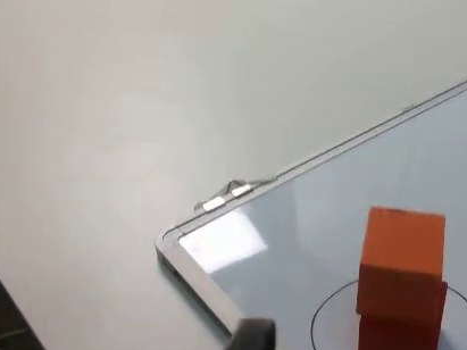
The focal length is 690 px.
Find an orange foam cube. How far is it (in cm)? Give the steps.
Location: (401, 263)
Opposite edges: (396, 320), (409, 211)
Apparent size = sqrt((409 - 396)^2 + (320 - 211)^2) = 110 px
Real size ≈ 6.9 cm
Distance = focal length * real size / apparent size = 690 * 6.9 / 110 = 43.3 cm
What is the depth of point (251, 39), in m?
0.837
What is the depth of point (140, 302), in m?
0.524
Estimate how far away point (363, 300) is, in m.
0.432
